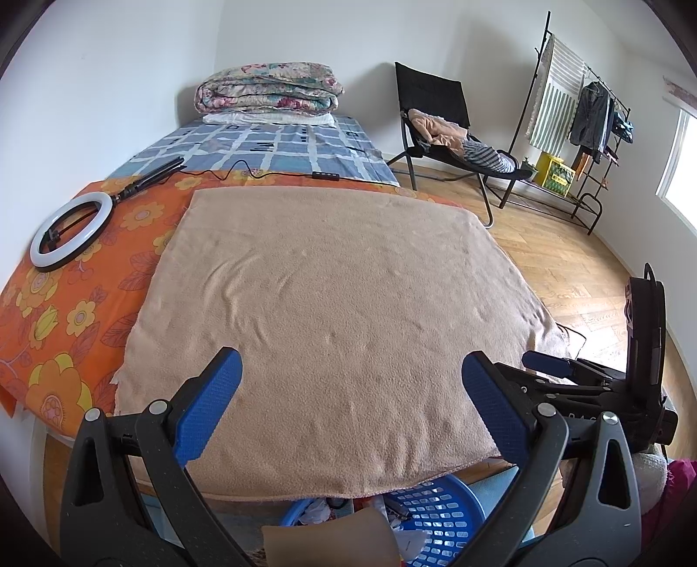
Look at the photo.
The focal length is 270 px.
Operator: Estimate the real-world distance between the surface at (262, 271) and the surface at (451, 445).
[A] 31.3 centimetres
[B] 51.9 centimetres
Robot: A
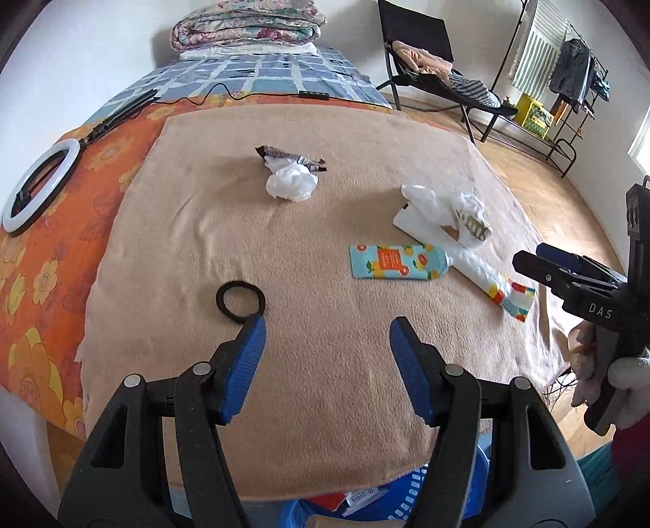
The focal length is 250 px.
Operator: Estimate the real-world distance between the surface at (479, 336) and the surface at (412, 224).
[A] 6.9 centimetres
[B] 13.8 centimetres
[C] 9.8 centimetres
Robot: B
